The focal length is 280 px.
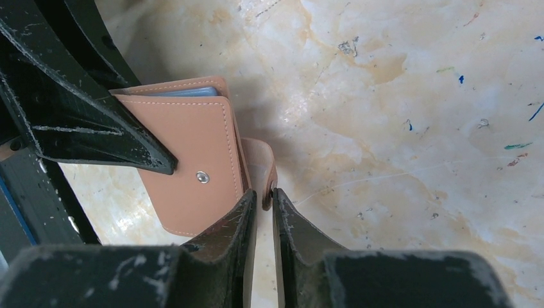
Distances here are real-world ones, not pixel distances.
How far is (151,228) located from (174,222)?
0.043 m

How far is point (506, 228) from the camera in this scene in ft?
0.486

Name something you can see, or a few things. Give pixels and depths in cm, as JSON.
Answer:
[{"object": "holder", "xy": [192, 160], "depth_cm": 16.7}]

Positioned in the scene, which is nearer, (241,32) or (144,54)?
(241,32)

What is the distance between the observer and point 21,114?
5.82 inches

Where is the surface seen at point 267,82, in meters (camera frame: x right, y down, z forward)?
(-0.003, -0.048, 0.180)

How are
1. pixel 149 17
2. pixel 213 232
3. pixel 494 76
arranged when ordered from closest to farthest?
pixel 213 232 < pixel 494 76 < pixel 149 17

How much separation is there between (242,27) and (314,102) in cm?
6.8

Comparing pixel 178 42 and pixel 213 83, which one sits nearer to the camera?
pixel 213 83

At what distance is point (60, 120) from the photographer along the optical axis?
0.161 m

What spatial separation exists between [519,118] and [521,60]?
0.028 meters

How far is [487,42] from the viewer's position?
5.48 inches

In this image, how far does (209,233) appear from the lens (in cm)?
8.6

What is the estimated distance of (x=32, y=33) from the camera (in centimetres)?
13.0

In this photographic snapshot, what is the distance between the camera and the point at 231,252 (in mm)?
68

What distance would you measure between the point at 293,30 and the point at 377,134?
0.081 meters

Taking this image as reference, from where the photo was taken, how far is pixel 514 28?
135 millimetres

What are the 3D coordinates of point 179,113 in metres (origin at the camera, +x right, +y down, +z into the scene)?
(-0.051, -0.023, 0.151)
